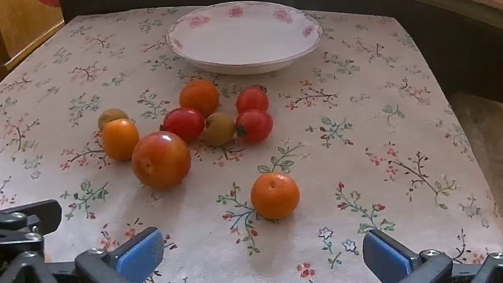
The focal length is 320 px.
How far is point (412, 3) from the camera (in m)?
0.417
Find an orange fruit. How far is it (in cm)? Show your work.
Location: (275, 194)
Edge pixels: (250, 196), (299, 196)
Size in the image = 299 - 250 = 49 px
Real size ≈ 3.2 cm
Distance = focal length * real size / size in the image = 320 * 3.2 / 49 = 20.9 cm
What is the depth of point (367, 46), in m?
0.387
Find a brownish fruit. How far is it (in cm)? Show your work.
Location: (218, 129)
Edge pixels: (213, 145), (224, 113)
Size in the image = sqrt((224 - 213)^2 + (145 - 113)^2) = 34 px
Real size ≈ 2.8 cm
Distance = focal length * real size / size in the image = 320 * 2.8 / 34 = 26.4 cm
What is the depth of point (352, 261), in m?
0.191
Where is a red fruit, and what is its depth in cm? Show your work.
Location: (254, 123)
Edge pixels: (236, 130), (272, 121)
Size in the image = sqrt((272 - 236)^2 + (130 - 121)^2) = 37 px
Real size ≈ 3.1 cm
Distance = focal length * real size / size in the image = 320 * 3.1 / 37 = 26.8 cm
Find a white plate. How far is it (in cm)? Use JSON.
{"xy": [244, 37], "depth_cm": 38.0}
